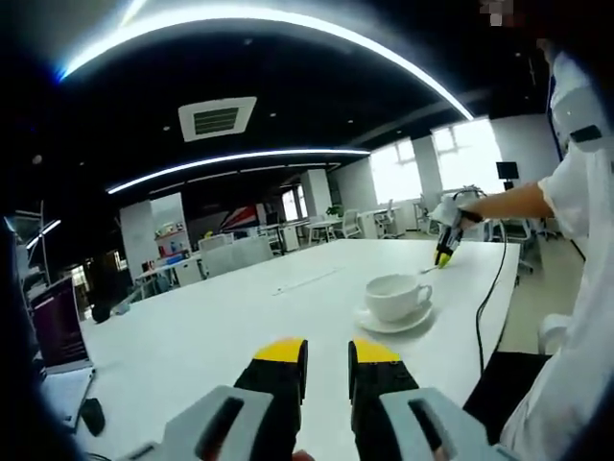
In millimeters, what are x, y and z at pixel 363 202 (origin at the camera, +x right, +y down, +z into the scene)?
(1236, -1387, 5919)

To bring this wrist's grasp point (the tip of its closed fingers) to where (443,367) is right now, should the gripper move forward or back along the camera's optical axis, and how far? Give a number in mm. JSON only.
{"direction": "forward", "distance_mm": 73}

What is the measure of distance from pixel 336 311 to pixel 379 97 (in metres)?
3.348

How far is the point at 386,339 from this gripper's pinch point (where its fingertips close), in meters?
0.228

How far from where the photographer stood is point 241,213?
5032mm

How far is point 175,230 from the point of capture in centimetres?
315.6

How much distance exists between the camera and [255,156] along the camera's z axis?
12.327 ft

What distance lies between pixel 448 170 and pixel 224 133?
4479mm

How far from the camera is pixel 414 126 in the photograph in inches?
144.65

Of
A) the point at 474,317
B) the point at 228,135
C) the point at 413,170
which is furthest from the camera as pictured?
the point at 413,170

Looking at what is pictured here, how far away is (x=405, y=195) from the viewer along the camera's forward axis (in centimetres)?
495.9

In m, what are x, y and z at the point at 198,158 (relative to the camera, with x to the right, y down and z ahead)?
(-2.336, -1.680, 3.012)

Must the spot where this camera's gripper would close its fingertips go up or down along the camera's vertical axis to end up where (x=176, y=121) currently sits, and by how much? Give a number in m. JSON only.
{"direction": "up", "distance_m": 1.666}

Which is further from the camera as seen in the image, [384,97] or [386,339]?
[384,97]

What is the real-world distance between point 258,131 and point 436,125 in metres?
3.798

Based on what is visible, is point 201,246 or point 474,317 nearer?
point 474,317

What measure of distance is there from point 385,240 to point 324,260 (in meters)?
0.392

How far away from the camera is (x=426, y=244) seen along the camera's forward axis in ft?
2.658

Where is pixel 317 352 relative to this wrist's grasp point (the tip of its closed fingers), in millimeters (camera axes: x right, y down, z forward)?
(-6, 123, 181)

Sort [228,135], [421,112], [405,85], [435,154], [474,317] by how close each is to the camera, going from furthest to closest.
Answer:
[435,154]
[421,112]
[228,135]
[405,85]
[474,317]

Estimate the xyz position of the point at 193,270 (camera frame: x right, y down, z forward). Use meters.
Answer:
(-2.066, 0.354, 2.759)

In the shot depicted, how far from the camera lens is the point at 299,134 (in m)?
3.496

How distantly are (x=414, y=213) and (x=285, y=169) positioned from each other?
375.9cm

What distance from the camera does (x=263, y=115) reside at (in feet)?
7.992

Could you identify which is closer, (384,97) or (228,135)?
(384,97)

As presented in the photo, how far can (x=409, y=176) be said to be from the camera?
470.6 cm

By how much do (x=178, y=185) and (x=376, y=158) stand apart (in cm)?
546.5
